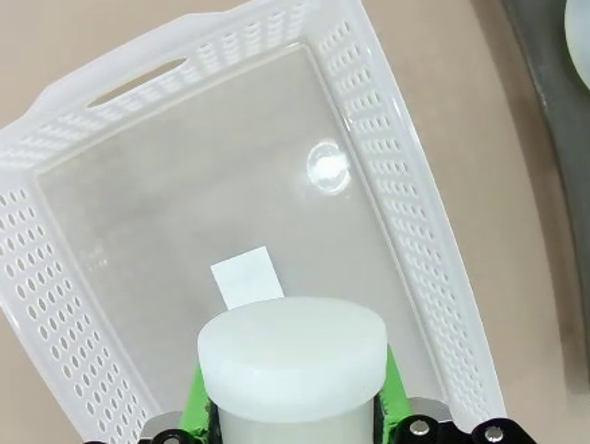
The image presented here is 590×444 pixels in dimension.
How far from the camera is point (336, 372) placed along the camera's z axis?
0.366ft

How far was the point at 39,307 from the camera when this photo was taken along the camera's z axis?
22.9cm

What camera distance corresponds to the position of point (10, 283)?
21.2 cm

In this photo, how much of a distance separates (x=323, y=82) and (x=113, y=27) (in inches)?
5.01

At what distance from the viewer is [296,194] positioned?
0.931 feet

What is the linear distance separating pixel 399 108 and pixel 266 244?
11.9 cm

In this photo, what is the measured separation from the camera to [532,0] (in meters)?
0.279

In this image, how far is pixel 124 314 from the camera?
282mm

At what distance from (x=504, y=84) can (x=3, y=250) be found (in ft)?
1.016

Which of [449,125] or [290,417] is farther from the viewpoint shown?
[449,125]

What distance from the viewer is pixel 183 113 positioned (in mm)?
269

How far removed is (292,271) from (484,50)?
0.610ft

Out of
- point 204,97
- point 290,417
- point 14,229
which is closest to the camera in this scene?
point 290,417

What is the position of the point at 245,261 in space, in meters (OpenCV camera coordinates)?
(-0.029, 0.023, 0.286)

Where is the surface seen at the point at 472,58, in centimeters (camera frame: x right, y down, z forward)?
(11.2, -10.3, 28.3)

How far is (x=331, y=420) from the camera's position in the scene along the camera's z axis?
11.2 cm

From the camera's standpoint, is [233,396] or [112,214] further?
[112,214]

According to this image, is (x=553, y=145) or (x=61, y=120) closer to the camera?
(x=61, y=120)

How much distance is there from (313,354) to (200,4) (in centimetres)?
22.3

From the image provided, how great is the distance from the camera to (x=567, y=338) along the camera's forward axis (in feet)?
1.066

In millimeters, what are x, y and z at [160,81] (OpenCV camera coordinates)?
(-66, -70, 229)

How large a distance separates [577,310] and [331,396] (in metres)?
0.295

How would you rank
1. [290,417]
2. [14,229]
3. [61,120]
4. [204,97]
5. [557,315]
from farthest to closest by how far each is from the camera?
[557,315]
[204,97]
[14,229]
[61,120]
[290,417]
